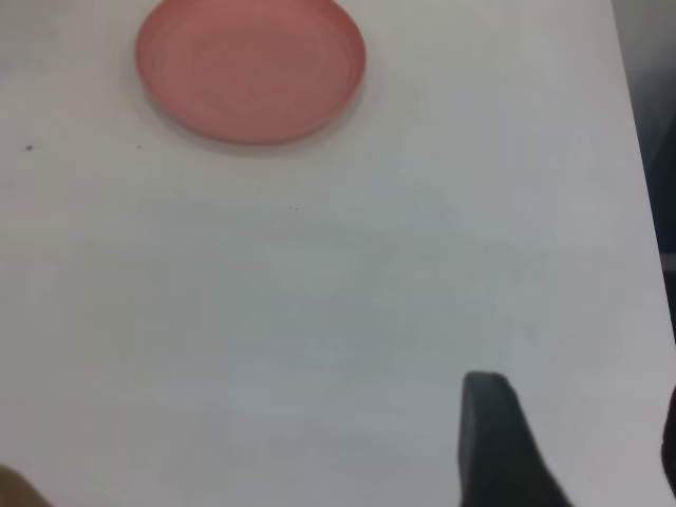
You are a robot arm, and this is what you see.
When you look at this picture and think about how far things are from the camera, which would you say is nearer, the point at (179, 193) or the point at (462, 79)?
the point at (179, 193)
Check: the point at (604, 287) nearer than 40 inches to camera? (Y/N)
Y
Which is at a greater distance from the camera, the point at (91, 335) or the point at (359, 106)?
the point at (359, 106)
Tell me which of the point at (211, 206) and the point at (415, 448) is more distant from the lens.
the point at (211, 206)
